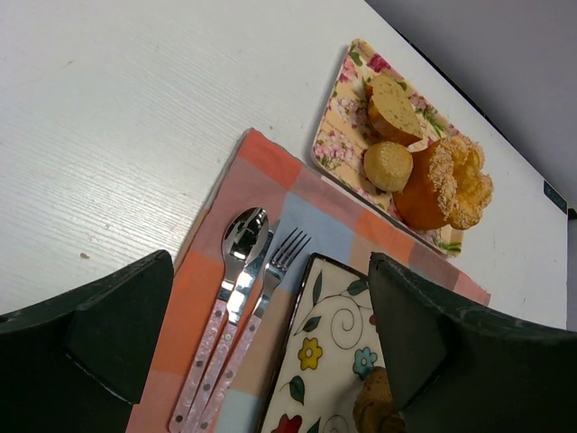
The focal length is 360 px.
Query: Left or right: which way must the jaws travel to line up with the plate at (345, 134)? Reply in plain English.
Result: Right!
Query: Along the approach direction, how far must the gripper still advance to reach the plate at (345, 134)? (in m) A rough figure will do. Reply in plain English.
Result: Around 0.30m forward.
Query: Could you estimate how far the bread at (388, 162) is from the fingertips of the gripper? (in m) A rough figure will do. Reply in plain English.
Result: 0.33m.
